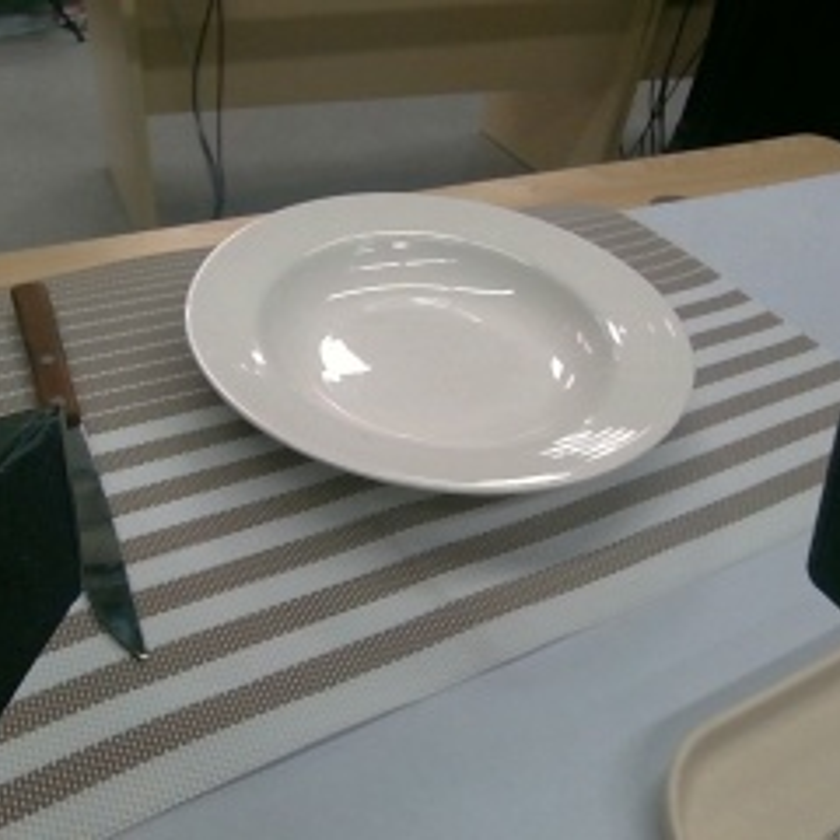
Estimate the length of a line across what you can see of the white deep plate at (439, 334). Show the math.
True size ≈ 20.6 cm
Edge pixels: (185, 302), (689, 386)
Apparent size = √((689 - 185)² + (386 - 302)²) = 511 px
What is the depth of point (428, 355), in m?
0.35
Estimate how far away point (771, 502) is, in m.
0.30
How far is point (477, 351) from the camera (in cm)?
35.0
